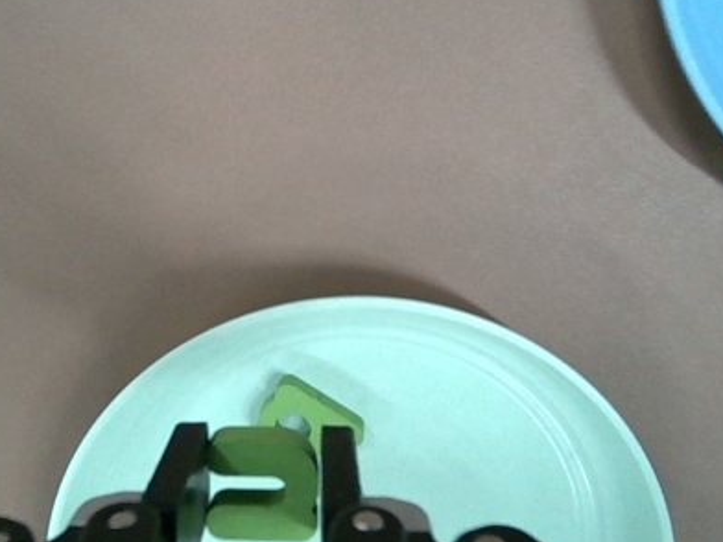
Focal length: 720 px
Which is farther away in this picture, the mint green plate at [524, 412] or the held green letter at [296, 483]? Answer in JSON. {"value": "mint green plate"}
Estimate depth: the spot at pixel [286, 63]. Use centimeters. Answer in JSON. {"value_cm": 21.3}
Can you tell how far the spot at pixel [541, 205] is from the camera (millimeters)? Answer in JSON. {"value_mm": 228}
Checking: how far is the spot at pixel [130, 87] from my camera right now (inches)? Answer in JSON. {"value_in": 8.4}
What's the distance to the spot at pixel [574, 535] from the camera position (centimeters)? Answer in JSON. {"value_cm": 24.6}
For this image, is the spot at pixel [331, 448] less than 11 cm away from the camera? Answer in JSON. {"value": false}
